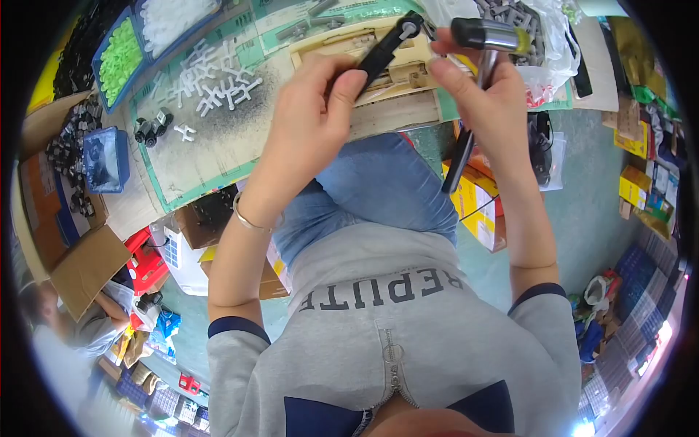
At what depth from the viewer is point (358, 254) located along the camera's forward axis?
0.303 m

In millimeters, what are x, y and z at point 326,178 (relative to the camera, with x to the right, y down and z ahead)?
(-38, -58, 317)

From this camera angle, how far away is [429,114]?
0.742 ft

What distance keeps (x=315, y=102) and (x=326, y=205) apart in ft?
0.897

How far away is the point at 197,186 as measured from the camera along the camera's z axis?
0.253m

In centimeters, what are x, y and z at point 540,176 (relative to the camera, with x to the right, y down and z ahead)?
(55.7, -12.5, 48.7)

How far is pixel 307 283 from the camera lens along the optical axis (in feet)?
1.053

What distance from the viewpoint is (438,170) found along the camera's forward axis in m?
0.934

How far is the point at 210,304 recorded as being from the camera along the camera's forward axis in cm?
23.7

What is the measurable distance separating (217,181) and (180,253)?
79.9cm

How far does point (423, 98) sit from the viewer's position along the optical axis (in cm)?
21.8

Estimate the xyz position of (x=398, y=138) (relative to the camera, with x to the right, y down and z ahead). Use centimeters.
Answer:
(6.5, -11.6, 30.4)

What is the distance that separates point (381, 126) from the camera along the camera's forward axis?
9.15 inches

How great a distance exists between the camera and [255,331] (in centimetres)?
22.5

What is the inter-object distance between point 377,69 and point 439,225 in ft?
0.891
